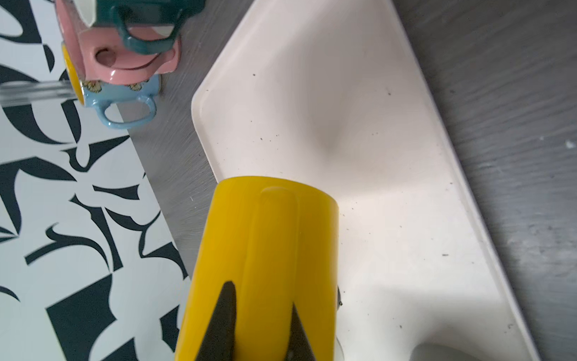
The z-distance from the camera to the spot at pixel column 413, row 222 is 0.180 m.
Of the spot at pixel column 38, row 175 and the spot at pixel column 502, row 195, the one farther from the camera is the spot at pixel column 38, row 175.
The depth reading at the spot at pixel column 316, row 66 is 0.189 m.
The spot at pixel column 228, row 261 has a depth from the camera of 0.107 m.
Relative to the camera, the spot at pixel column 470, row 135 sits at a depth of 0.144 m.
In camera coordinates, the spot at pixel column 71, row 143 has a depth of 0.586 m.
